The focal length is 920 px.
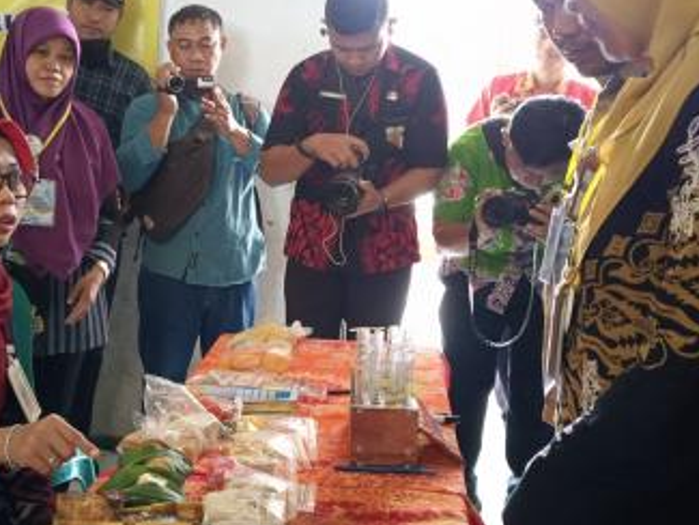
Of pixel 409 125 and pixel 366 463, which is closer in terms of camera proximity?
pixel 366 463

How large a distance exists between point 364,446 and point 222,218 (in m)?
1.44

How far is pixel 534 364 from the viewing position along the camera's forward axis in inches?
96.1

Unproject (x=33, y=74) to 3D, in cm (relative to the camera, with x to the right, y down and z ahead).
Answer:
(-82, -49, 235)

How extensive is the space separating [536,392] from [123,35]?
175cm

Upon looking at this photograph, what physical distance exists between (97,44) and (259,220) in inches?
29.2

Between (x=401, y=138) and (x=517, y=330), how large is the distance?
1.92ft

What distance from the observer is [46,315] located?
243 centimetres

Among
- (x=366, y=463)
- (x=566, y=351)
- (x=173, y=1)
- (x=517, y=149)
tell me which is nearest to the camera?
(x=566, y=351)

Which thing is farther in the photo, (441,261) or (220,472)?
(441,261)

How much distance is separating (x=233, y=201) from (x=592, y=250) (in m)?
1.86

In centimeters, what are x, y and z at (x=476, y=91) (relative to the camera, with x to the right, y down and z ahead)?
(45, -60, 331)

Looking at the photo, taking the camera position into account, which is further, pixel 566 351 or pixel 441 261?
pixel 441 261

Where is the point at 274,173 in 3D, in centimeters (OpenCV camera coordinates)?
(-20, -24, 246)

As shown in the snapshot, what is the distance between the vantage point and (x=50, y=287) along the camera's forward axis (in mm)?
2428

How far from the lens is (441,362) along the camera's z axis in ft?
6.65

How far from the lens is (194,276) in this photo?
2699 mm

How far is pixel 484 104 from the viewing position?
2895 millimetres

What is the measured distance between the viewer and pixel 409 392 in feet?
4.75

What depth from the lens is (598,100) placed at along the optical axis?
1.28 metres

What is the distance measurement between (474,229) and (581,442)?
1.48 meters

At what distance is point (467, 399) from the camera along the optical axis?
8.65 feet

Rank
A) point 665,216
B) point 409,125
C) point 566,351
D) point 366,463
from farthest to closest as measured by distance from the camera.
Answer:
point 409,125
point 366,463
point 566,351
point 665,216
